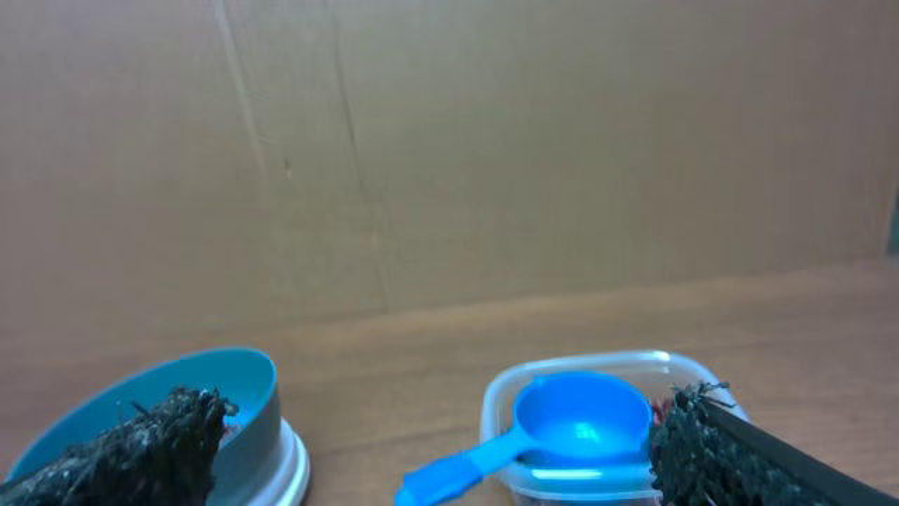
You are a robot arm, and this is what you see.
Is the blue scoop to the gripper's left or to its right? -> right
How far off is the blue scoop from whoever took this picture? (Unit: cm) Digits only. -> 32.9
